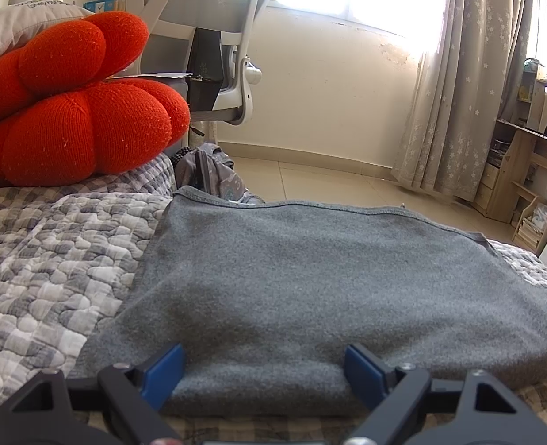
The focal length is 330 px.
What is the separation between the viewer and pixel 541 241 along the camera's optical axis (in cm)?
142.2

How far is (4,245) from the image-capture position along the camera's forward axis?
22.7cm

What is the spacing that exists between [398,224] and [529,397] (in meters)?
0.195

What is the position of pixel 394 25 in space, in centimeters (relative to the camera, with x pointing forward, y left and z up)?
(185.5, -81.4, 137.4)

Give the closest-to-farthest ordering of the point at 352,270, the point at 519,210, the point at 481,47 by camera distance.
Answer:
the point at 352,270 < the point at 481,47 < the point at 519,210

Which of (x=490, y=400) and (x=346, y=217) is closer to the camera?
(x=490, y=400)

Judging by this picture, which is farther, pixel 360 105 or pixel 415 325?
pixel 360 105

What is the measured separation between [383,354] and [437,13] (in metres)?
2.283

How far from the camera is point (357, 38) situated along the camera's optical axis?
1.906 meters

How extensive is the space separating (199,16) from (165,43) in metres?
0.127

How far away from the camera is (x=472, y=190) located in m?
2.050

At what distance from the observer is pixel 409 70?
6.487 feet

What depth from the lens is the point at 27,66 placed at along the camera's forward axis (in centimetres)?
30.8

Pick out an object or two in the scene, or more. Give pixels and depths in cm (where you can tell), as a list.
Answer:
- red knitted cushion (67,106): 33.0 cm
- crumpled cloth (209,173): 67.2 cm
- wooden desk (541,159)
- grey fleece garment (311,280): 20.3 cm
- white office chair (246,99): 107.3 cm

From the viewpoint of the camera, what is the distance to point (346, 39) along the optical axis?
190.9 centimetres

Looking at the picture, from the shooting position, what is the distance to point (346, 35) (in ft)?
6.231

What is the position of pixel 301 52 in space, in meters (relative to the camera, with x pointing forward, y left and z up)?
(1.949, -0.188, 1.115)

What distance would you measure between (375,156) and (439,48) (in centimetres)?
90.2
